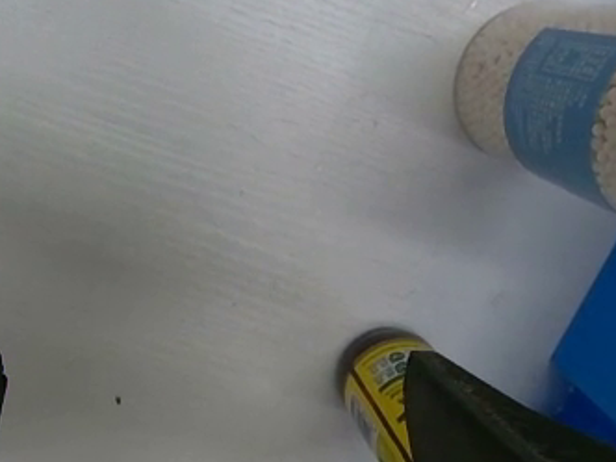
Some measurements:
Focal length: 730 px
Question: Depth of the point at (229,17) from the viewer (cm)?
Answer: The point at (229,17) sits about 26.4 cm away.

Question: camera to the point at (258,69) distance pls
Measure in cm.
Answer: Depth: 27.2 cm.

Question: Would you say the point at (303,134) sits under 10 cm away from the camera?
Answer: no

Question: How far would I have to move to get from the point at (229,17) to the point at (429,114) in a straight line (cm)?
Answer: I'd say 8.5 cm.

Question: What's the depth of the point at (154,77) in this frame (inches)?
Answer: It's roughly 10.4 in from the lens.

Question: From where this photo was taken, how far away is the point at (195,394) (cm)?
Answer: 30.6 cm or so.

